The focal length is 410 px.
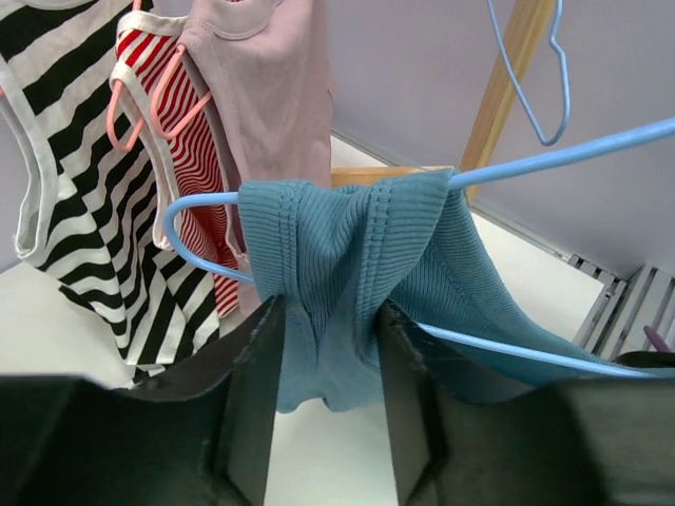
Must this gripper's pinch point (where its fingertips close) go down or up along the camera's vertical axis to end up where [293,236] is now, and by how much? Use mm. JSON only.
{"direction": "up", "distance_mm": 26}

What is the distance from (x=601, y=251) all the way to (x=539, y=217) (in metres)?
0.114

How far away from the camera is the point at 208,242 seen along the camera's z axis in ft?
1.573

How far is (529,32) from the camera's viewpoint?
40.1cm

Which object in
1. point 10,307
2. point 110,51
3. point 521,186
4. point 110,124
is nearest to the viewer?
point 110,124

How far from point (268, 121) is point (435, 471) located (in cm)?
36.5

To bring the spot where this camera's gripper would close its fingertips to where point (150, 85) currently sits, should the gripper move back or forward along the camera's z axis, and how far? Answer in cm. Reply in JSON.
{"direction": "forward", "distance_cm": 14.6}

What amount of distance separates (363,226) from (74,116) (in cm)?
32.0

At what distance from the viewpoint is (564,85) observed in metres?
0.568

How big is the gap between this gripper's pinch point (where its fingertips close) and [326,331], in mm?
15

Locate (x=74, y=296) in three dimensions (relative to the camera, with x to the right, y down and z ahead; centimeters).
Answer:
(-35.1, 5.3, 54.0)

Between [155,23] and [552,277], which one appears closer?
[155,23]

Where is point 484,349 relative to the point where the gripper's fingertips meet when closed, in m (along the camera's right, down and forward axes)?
(0.061, 0.018, 0.016)

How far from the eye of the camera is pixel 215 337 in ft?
1.755

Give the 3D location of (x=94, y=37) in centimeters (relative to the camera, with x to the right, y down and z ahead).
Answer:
(-21.2, -19.1, 35.3)

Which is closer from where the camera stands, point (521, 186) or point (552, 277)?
point (552, 277)

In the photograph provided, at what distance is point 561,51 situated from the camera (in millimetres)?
543

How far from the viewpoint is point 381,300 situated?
138 millimetres

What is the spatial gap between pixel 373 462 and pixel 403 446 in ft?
1.359

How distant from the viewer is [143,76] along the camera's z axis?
0.286 metres

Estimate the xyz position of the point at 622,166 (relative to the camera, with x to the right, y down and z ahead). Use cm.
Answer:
(41.1, -13.2, 58.9)

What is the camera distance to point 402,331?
0.111 metres

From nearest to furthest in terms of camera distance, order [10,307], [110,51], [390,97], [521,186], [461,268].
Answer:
[461,268]
[110,51]
[10,307]
[521,186]
[390,97]

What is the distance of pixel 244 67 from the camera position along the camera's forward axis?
0.308 metres

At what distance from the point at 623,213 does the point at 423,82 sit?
39.2 centimetres

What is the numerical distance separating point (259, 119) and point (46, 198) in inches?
7.06
